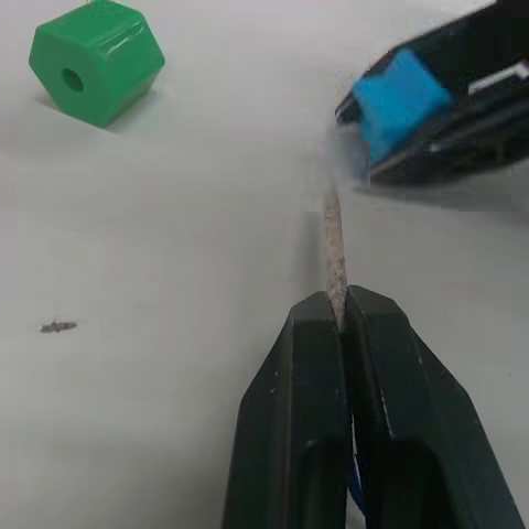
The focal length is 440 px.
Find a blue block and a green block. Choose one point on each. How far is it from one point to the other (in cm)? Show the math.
Blue block: pixel (399, 98), depth ~ 13.5 cm
Green block: pixel (93, 57), depth ~ 12.7 cm
Difference across the image ~ 9.2 cm
Depth difference = 13.5 - 12.7 = 0.8 cm
Distance = sqrt(difference across the image**2 + depth difference**2) = sqrt(9.2**2 + 0.8**2) = 9.2 cm
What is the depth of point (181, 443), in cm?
9.5
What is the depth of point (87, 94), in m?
0.14
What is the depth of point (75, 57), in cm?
12.8
